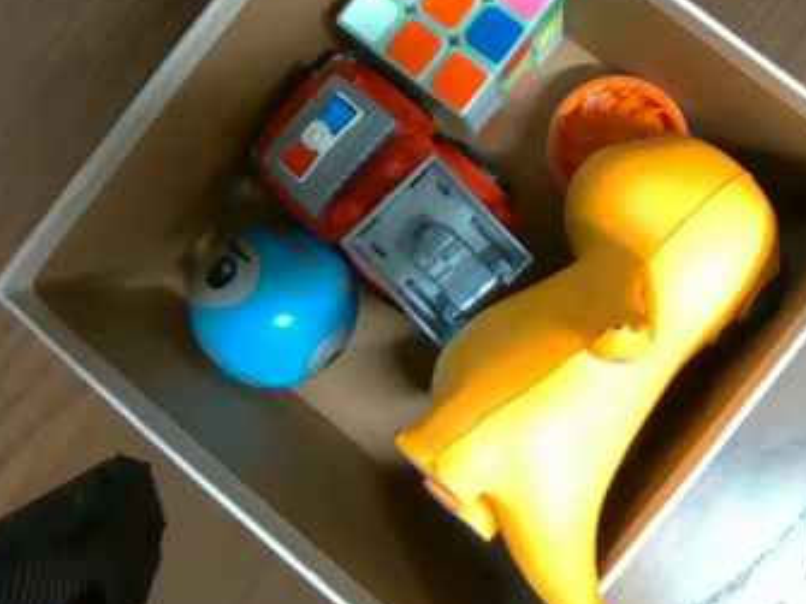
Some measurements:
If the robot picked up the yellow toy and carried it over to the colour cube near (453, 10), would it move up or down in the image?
up

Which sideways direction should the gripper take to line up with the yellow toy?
right

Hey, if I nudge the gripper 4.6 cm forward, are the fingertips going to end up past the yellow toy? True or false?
false

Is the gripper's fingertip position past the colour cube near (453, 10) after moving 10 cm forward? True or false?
false

